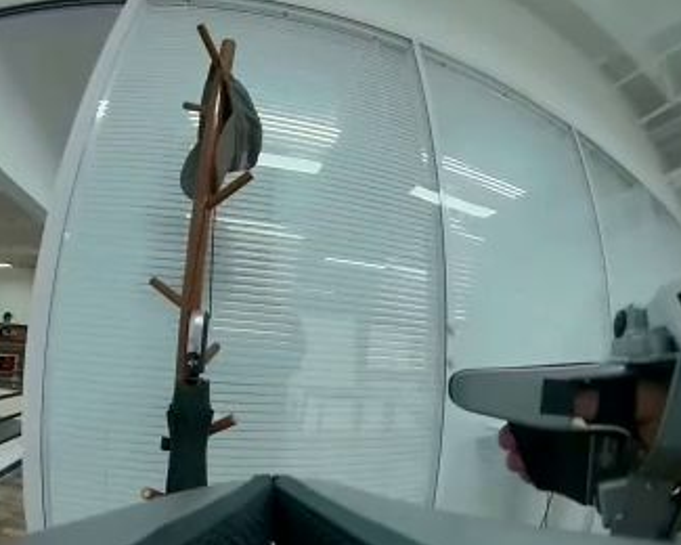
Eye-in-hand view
Q: Ranking the spot at pixel (390, 51) and the spot at pixel (45, 181) by distance from the camera, which comes out farther?
A: The spot at pixel (45, 181)
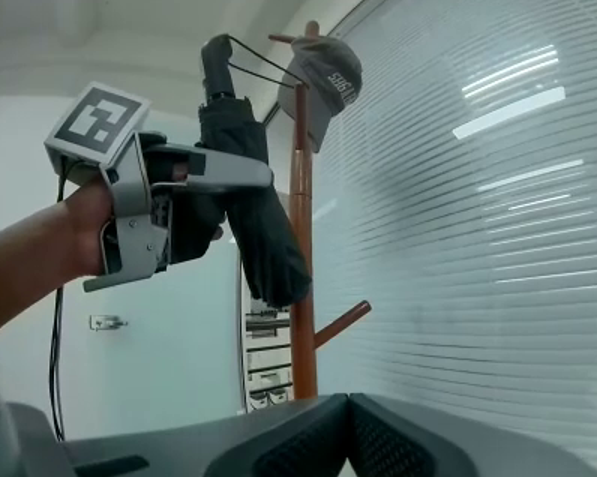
Q: Ranking the spot at pixel (212, 185) and the spot at pixel (348, 294) by distance from the camera, which comes out farther?
A: The spot at pixel (348, 294)
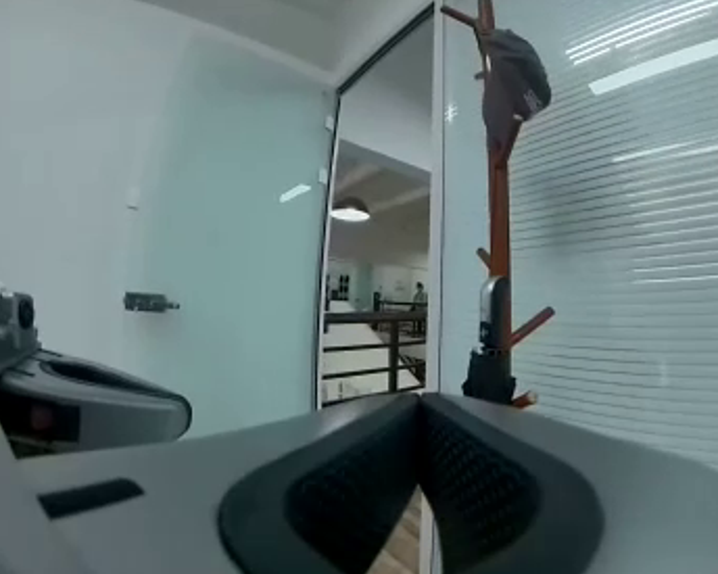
Q: Ranking the spot at pixel (447, 147) and the spot at pixel (142, 274) by distance from the camera, which comes out farther?
A: The spot at pixel (142, 274)
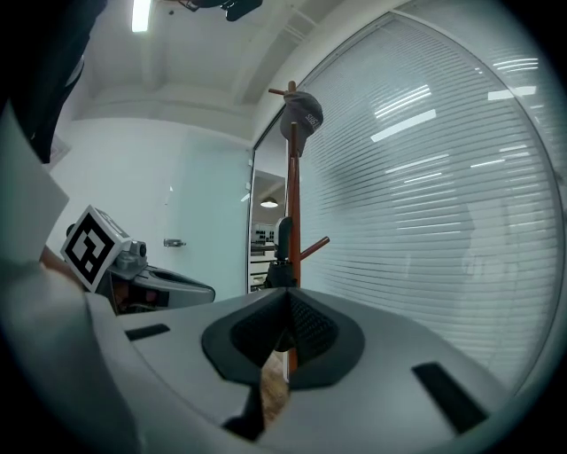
Q: Ranking the spot at pixel (240, 269) and the spot at pixel (322, 187) by distance from the camera, which comes out farther?
A: The spot at pixel (240, 269)
